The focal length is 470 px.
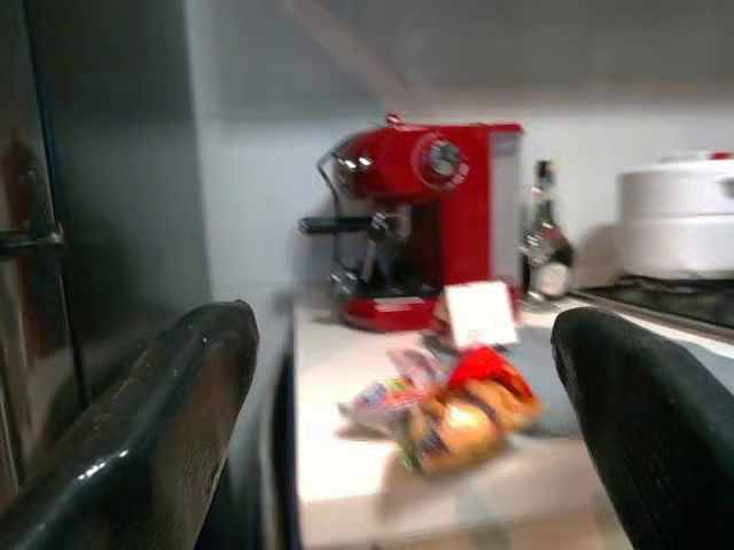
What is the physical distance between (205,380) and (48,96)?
27.5 cm

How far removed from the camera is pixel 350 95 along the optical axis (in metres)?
0.812

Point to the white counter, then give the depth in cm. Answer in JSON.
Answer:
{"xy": [333, 470], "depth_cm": 29.4}

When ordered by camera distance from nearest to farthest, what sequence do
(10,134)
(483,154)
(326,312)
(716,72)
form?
(10,134) < (483,154) < (326,312) < (716,72)

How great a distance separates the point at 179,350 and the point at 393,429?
0.809 feet

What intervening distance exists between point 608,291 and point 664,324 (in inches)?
6.49

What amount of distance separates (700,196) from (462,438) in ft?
2.023

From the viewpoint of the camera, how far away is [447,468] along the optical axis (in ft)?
0.830

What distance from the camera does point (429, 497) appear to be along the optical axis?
27.3 centimetres

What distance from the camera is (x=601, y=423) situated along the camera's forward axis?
0.269ft

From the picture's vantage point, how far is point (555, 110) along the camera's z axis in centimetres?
85.2

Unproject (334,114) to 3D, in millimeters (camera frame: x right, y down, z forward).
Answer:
(-62, -283, 810)

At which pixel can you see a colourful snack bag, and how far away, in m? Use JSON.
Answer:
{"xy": [459, 417], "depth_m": 0.264}

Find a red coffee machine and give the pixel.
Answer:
(426,217)

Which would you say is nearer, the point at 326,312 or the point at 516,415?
the point at 516,415

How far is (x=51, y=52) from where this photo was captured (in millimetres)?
267

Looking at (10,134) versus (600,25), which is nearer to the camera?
(10,134)

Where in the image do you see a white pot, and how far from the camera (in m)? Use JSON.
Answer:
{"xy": [676, 217], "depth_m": 0.672}

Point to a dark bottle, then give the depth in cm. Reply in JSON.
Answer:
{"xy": [543, 235], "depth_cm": 75.7}

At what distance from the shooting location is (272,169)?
795mm

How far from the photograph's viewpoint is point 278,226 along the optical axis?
800mm

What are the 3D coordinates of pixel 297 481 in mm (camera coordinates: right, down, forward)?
(-44, 128, 286)
